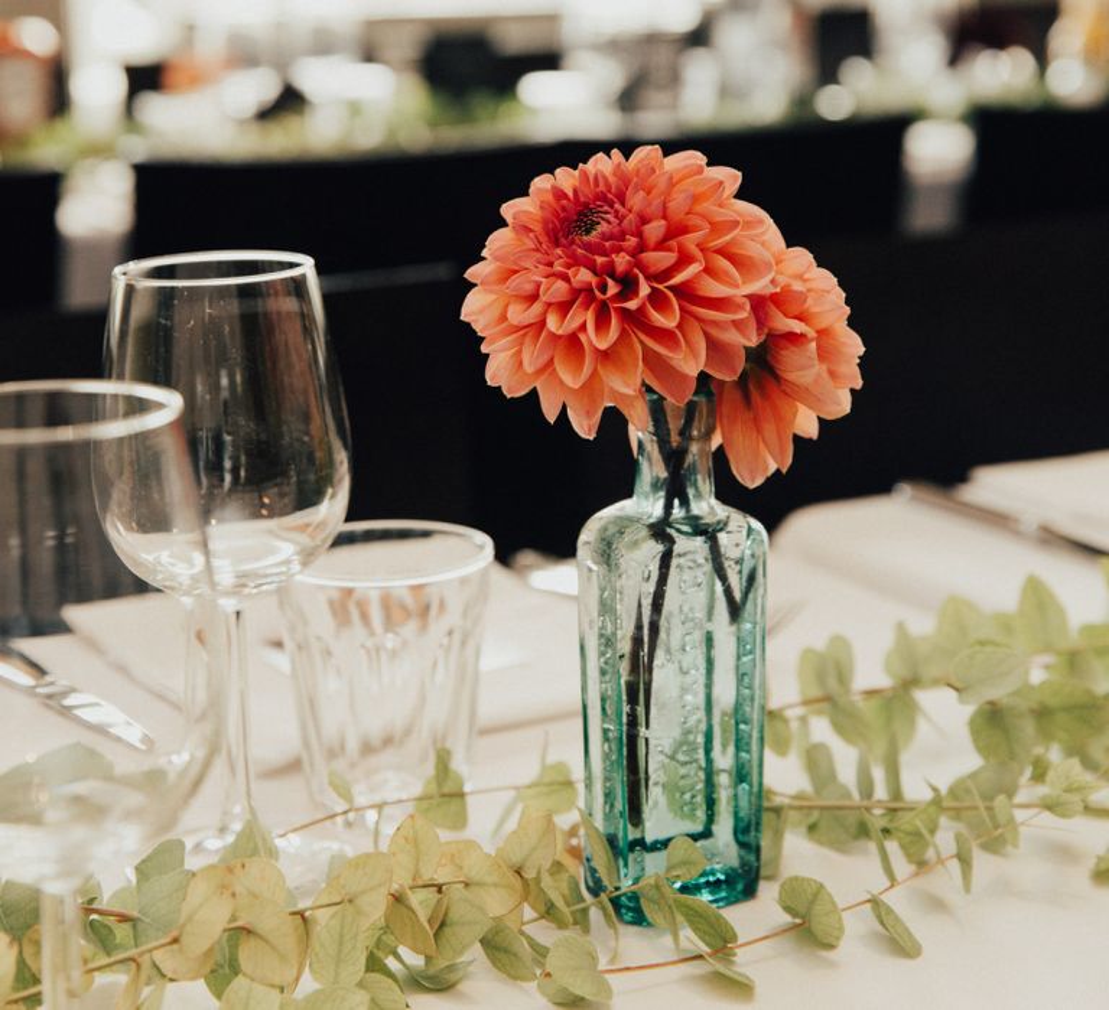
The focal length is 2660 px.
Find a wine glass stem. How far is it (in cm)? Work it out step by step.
Position in the image: (237, 722)
Endpoints: (234, 603), (237, 828)
Size in the image = √((237 − 234)² + (828 − 603)²) = 225 px
True size ≈ 7.1 cm
Depth = focal length × true size ÷ size in the image = 2660 × 7.1 ÷ 225 = 83.9 cm
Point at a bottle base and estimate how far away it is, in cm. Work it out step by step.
Position in the image: (702, 888)
Endpoints: (615, 911), (757, 877)
Size in the image = √((757 − 615)² + (911 − 877)²) = 146 px
True size ≈ 4.4 cm
Depth = focal length × true size ÷ size in the image = 2660 × 4.4 ÷ 146 = 80.2 cm
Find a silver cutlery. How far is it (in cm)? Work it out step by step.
Position in the image: (994, 515)
Endpoints: (896, 486), (1106, 553)
Size in the image = √((1106 − 896)² + (553 − 486)²) = 220 px
True size ≈ 10.0 cm
Depth = focal length × true size ÷ size in the image = 2660 × 10.0 ÷ 220 = 120.9 cm
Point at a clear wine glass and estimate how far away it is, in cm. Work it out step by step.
Position in the image: (244, 429)
Endpoints: (223, 251), (253, 810)
Size in the image = √((253 − 223)² + (810 − 251)²) = 560 px
True size ≈ 17.4 cm
Depth = focal length × true size ÷ size in the image = 2660 × 17.4 ÷ 560 = 82.6 cm
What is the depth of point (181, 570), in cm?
67.0
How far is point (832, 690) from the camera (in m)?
0.910
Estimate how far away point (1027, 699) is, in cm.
87.3
